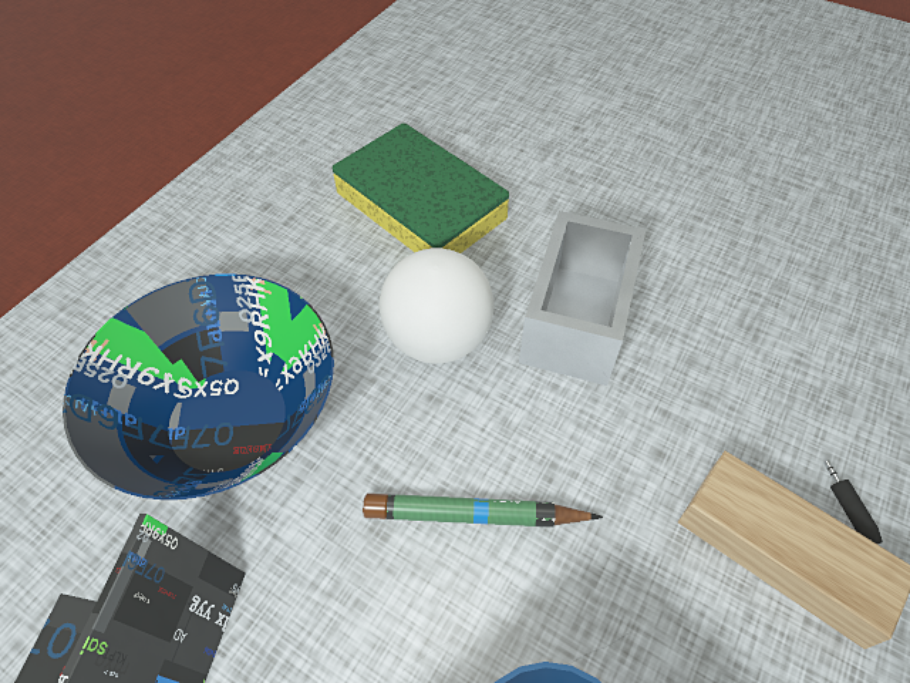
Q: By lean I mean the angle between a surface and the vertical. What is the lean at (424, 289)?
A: 66°
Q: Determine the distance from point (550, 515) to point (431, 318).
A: 13 cm
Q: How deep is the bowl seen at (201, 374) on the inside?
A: 5 cm
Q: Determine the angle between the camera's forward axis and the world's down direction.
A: 35°
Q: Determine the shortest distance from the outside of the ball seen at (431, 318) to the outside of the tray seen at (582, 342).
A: 2 cm
